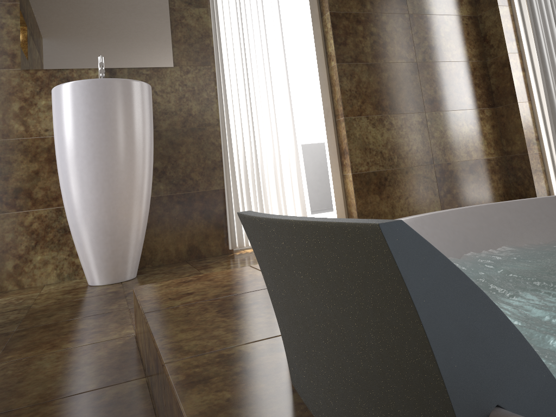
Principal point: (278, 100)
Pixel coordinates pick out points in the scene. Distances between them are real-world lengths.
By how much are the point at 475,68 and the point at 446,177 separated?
869 millimetres

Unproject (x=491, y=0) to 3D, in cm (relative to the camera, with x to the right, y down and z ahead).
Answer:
(157, -73, 345)

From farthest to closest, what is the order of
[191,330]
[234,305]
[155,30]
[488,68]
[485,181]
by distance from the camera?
[488,68] → [485,181] → [155,30] → [234,305] → [191,330]

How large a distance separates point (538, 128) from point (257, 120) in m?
2.02

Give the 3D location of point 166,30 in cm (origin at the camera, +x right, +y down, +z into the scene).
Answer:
(-64, -40, 270)

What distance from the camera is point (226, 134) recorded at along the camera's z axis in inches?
106

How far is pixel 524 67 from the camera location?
11.0 ft

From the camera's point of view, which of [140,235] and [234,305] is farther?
[140,235]

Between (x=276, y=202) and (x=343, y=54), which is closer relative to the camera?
(x=276, y=202)

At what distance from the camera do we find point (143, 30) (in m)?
2.65

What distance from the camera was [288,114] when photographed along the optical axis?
2824 mm

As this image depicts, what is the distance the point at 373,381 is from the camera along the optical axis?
0.35 meters

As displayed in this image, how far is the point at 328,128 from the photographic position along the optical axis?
120 inches

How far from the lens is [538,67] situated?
10.9 ft

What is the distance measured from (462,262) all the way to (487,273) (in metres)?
0.15

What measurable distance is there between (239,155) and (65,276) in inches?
41.7

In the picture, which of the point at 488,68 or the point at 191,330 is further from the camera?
the point at 488,68

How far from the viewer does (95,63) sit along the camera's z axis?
2.52 metres

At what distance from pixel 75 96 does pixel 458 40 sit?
2658 mm

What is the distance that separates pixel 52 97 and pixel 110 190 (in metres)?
0.53

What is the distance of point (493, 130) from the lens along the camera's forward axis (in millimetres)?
3406

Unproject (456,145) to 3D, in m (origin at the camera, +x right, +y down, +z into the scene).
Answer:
(1.25, 0.31, 3.27)

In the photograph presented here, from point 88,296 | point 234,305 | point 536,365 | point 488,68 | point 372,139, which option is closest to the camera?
point 536,365
